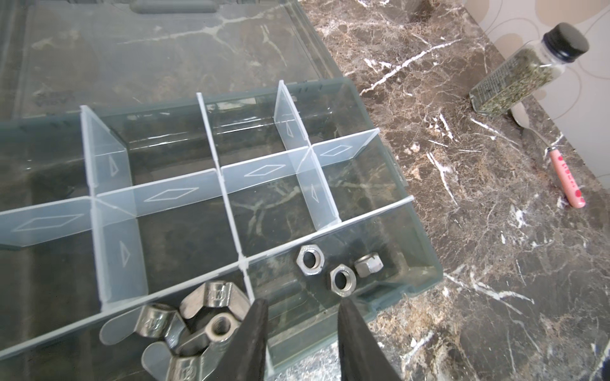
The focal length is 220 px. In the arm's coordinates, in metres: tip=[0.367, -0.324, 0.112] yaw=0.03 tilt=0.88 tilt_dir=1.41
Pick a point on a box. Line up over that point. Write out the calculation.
Box: pixel (396, 290)
Going straight down, the gripper lands at: (274, 299)
Offset right in the picture ~ 0.084 m
Offset up in the picture ~ 0.006 m
Picture right, in the arm's axes = (cos(yaw), sin(yaw)) = (cos(0.03), sin(0.03)) = (1.000, 0.030)
Picture up, in the arm's axes = (-sin(yaw), cos(yaw)) = (-0.030, 1.000)
Move = offset right * picture right + offset up * picture up = 0.084 * (1.000, 0.030) + 0.006 * (-0.030, 1.000) = (0.084, 0.009) m
Target = tip + move = (0.367, -0.324) + (0.084, 0.009) = (0.451, -0.315) m
Length of the move = sqrt(0.084**2 + 0.009**2) = 0.084 m
Lined up to begin with (within 0.02 m)? 0.084 >= 0.02, so no
